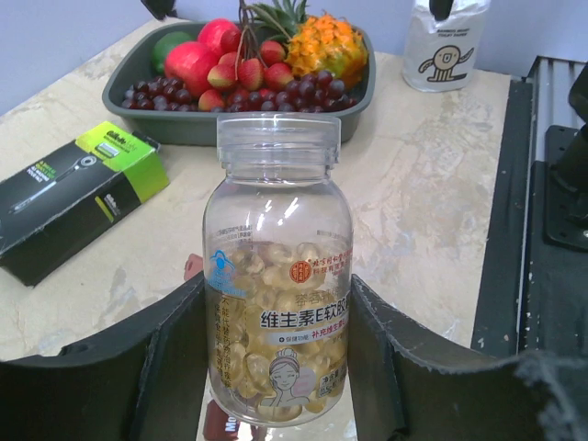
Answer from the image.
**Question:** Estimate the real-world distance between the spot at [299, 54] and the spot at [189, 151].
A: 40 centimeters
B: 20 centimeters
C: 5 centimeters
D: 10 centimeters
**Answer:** B: 20 centimeters

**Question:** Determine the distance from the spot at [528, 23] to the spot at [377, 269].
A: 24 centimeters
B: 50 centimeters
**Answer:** B: 50 centimeters

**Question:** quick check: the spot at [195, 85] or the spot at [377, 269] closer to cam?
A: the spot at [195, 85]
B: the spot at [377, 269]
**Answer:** B: the spot at [377, 269]

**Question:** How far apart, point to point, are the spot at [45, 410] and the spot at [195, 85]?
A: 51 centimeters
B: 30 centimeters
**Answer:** A: 51 centimeters

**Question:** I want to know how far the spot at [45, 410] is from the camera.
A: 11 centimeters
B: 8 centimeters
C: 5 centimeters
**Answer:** C: 5 centimeters

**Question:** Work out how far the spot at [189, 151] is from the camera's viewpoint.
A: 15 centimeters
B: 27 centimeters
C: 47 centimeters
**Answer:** C: 47 centimeters

